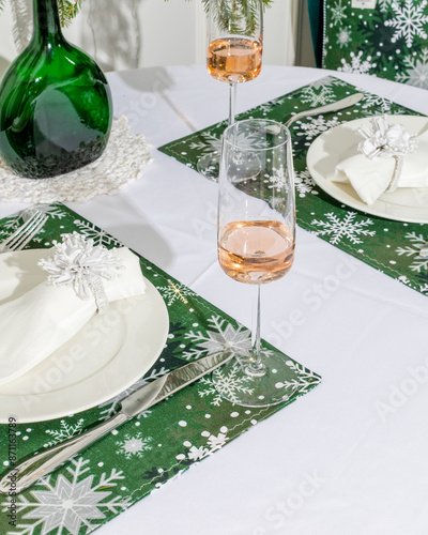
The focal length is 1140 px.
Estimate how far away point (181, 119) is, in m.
1.313
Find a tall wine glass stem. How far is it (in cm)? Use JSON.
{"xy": [255, 355], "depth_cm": 92.9}
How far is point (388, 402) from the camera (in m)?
0.897
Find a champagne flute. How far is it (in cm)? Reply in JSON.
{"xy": [256, 247], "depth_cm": 86.4}
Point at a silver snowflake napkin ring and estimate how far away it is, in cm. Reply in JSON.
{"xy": [82, 268], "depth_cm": 92.0}
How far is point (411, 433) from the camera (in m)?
0.871
